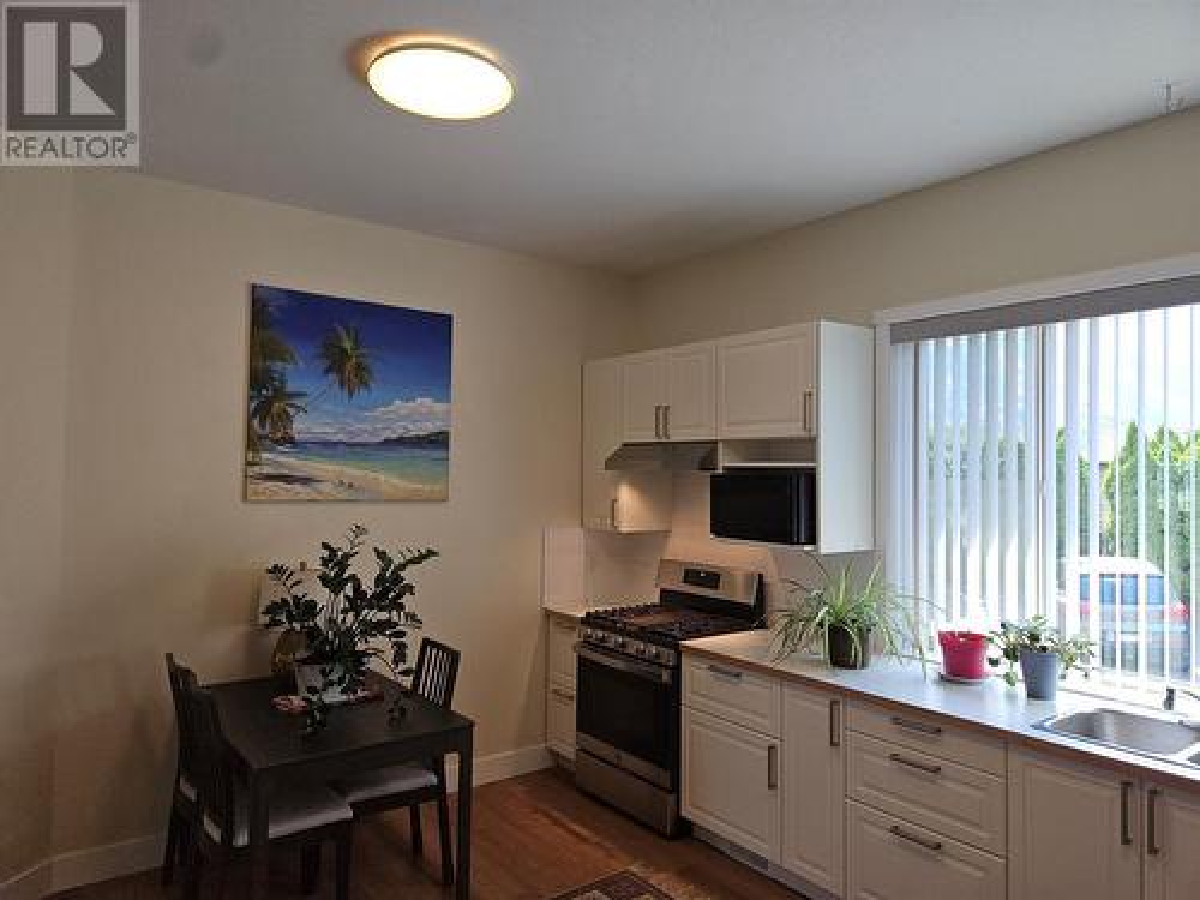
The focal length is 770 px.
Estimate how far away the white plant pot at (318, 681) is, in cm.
289.3
